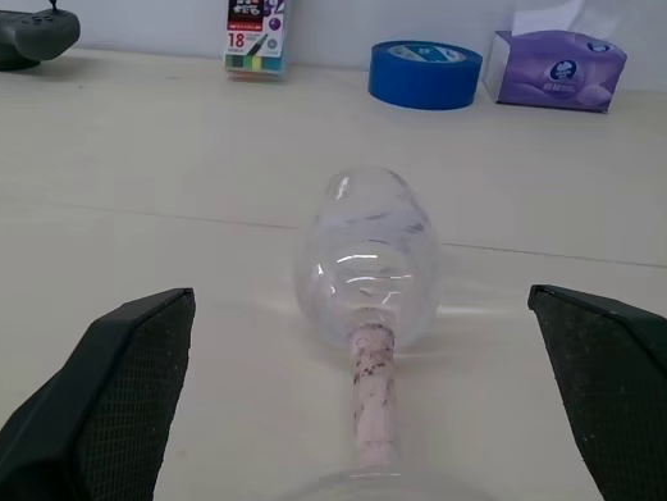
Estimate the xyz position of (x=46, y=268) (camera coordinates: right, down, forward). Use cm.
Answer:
(-15.0, 1.0, 25.5)

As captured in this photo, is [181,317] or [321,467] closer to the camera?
[181,317]

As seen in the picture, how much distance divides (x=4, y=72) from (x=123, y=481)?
60.4 centimetres

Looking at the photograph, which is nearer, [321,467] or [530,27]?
[321,467]

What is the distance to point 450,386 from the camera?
0.202m

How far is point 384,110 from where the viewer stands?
495 mm

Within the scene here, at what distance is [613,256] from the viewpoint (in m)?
0.296

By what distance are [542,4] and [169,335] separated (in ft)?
1.904

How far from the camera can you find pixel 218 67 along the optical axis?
1.934 feet

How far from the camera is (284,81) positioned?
0.557 meters

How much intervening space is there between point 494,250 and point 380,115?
0.773ft

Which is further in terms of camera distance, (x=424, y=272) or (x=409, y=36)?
(x=409, y=36)

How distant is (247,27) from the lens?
1.742ft

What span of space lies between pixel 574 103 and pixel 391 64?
0.192m

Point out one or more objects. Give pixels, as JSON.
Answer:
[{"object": "wine glass", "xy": [368, 268]}]

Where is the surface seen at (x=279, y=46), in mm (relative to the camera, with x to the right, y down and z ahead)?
(-57, -216, 532)

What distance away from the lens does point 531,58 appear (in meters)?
0.502

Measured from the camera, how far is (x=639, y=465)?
7.1 centimetres
